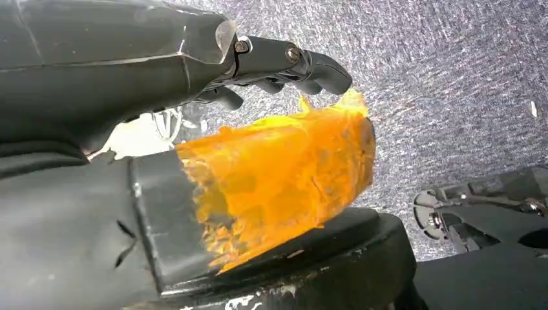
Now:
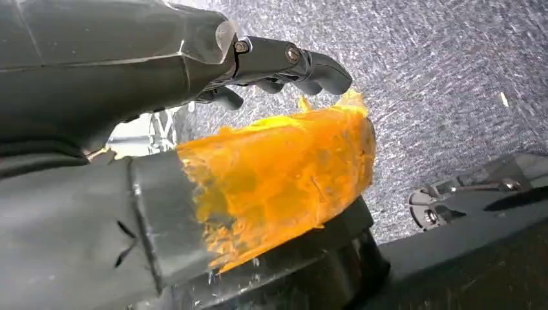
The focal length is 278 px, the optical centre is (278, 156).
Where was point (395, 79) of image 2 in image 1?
[418, 73]
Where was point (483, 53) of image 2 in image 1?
[519, 57]
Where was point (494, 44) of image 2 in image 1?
[534, 47]
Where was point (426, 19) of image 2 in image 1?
[464, 11]
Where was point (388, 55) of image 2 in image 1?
[414, 47]
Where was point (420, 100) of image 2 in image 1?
[442, 99]
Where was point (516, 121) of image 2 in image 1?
[542, 134]
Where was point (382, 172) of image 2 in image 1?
[390, 168]
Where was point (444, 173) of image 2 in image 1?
[455, 177]
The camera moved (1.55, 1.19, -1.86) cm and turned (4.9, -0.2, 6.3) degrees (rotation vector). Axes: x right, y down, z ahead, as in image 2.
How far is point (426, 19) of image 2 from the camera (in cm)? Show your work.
Match in image 1: (464, 11)
Lens distortion: small
Without the rotation = (464, 11) rotated by (-4.9, 0.2, -6.3) degrees = (442, 21)
Parallax in x = 442 − 426 = 16 px
Pixels from centre = 442 − 278 = 164 px
Depth = (focal length × move right − pixels from centre × move ahead) ÷ parallax = (278 × 1.55 − 164 × (-1.86)) ÷ 16 = (430.9 − (-305.04)) ÷ 16 = 735.94 ÷ 16 = 46.0 cm
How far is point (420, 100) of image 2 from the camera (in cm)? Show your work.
Match in image 1: (442, 99)
Lens distortion: small
Without the rotation = (442, 99) rotated by (-4.9, 0.2, -6.3) degrees = (435, 106)
Parallax in x = 435 − 420 = 15 px
Pixels from centre = 435 − 278 = 157 px
Depth = (focal length × move right − pixels from centre × move ahead) ÷ parallax = (278 × 1.55 − 157 × (-1.86)) ÷ 15 = (430.9 − (-292.02)) ÷ 15 = 722.92 ÷ 15 = 48.2 cm
